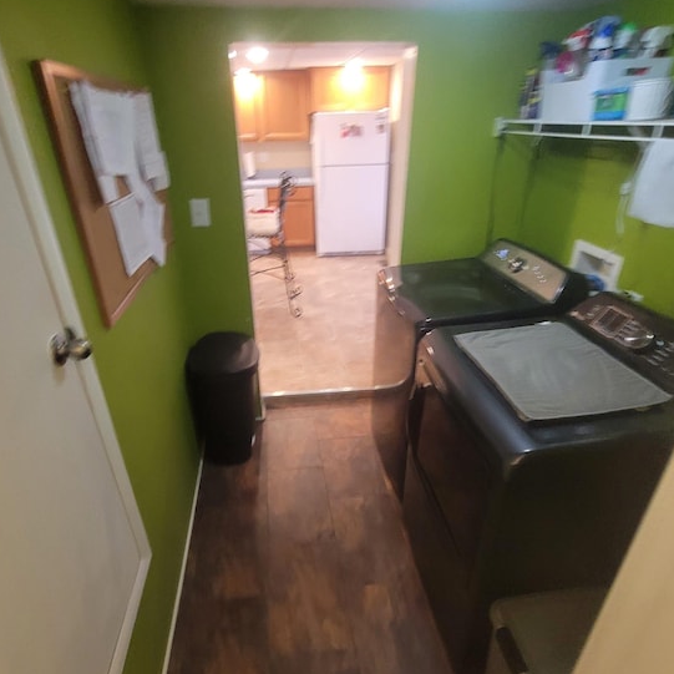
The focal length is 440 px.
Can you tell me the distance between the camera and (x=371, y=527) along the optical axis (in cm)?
190

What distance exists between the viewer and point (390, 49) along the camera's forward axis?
2.12 metres

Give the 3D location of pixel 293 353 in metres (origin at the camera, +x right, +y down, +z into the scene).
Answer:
(-0.32, 0.12, 3.18)

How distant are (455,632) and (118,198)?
1623 mm

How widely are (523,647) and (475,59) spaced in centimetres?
218

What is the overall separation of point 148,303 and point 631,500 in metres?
1.51

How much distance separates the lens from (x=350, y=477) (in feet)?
7.07

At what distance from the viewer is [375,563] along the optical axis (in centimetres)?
175

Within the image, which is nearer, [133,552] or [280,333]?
[133,552]

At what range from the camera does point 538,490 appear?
1.02m

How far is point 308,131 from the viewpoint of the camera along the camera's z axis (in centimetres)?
529

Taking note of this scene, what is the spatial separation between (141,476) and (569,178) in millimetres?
2083

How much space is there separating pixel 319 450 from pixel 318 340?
1168 mm

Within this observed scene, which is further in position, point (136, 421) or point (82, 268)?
point (136, 421)

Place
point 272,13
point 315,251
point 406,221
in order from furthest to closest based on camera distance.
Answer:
1. point 315,251
2. point 406,221
3. point 272,13

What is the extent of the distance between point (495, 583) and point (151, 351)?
125 centimetres

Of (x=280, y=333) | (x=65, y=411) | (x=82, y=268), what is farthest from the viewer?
(x=280, y=333)

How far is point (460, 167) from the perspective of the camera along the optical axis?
7.15 ft

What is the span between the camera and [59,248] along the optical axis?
0.85m

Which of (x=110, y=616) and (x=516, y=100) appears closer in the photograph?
(x=110, y=616)

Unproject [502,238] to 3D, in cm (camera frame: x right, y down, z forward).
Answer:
(81, -48, 221)

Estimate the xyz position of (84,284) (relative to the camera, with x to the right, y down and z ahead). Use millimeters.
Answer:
(-583, -120, 987)

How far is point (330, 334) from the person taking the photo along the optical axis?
3437mm
